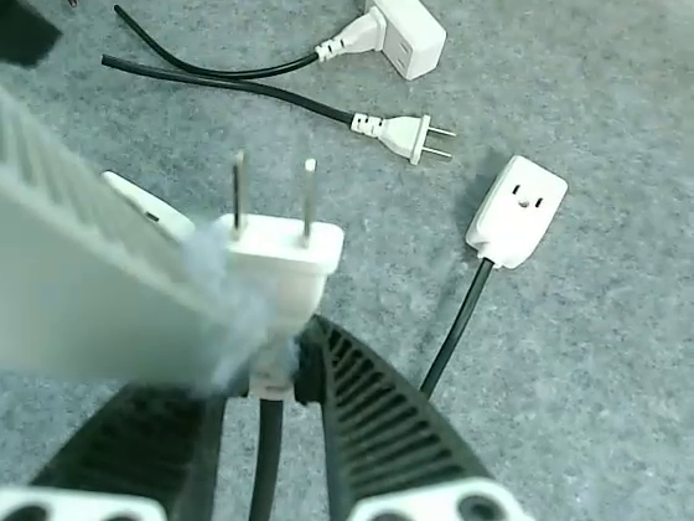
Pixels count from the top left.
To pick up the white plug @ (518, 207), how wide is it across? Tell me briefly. 2.9 cm
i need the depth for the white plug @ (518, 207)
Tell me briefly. Roughly 25.7 cm from the viewpoint.
